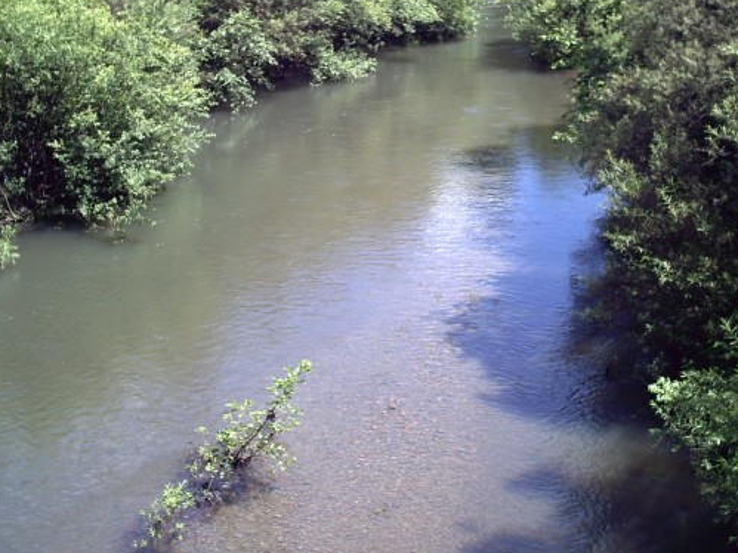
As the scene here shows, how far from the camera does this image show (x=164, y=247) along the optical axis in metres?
16.1

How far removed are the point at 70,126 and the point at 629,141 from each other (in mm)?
9219

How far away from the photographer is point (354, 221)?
1713cm

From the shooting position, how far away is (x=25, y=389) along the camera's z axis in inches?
458

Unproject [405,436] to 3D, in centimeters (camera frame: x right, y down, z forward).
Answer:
(38, 166, 1056)

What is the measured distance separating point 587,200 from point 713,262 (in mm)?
9116

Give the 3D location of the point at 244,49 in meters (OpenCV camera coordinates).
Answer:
(-3.16, -5.77, 25.48)

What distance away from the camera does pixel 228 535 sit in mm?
9005

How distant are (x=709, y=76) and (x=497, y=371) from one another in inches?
161

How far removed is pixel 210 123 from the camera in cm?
2486

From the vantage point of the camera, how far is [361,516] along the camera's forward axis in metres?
9.25

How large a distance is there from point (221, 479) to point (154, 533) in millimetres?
1010

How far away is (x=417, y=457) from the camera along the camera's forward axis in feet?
33.4

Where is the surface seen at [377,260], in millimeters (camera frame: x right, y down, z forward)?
(134, -237, 15293)

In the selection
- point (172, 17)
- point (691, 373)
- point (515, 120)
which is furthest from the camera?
point (515, 120)

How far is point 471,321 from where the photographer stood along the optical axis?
13.2 m

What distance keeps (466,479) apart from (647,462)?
1782 mm

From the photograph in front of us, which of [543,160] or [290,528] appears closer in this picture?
[290,528]

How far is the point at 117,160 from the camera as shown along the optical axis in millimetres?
16602

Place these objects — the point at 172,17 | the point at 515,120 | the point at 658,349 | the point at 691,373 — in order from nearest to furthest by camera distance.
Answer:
the point at 691,373
the point at 658,349
the point at 172,17
the point at 515,120

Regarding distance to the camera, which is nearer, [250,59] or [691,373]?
[691,373]

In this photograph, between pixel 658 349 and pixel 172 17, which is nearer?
pixel 658 349

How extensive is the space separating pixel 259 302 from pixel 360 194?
5277 millimetres
